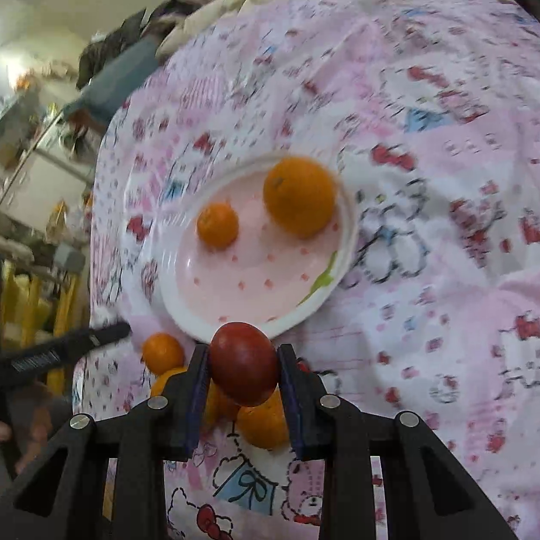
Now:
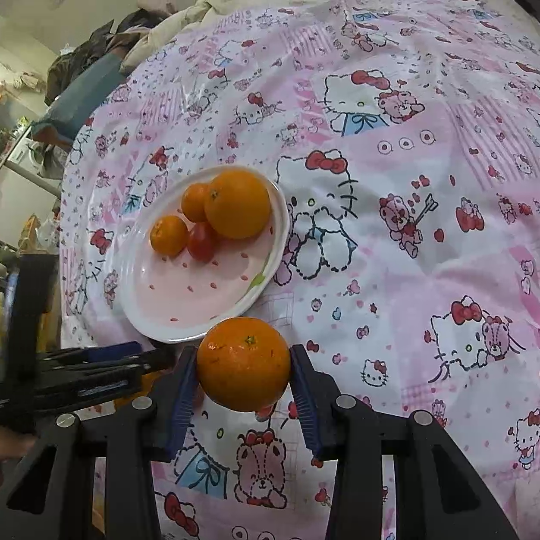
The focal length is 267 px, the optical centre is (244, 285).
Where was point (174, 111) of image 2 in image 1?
[217, 98]
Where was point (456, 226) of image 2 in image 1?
[520, 237]
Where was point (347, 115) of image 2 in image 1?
[409, 111]
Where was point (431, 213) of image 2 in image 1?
[499, 222]
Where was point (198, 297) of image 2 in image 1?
[251, 295]
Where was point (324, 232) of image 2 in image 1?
[394, 233]
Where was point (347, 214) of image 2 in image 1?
[419, 215]
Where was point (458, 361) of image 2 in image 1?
[520, 378]
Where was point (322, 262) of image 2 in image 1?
[393, 265]
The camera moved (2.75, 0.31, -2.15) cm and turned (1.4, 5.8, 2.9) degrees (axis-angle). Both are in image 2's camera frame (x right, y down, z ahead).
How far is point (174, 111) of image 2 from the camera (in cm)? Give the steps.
Same point in image 1: (217, 98)
Lens distortion: too large to triangulate
Estimated depth ≈ 42.3 cm
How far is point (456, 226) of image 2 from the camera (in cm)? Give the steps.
Same point in image 1: (520, 237)
Lens distortion: too large to triangulate
Estimated depth ≈ 15.7 cm
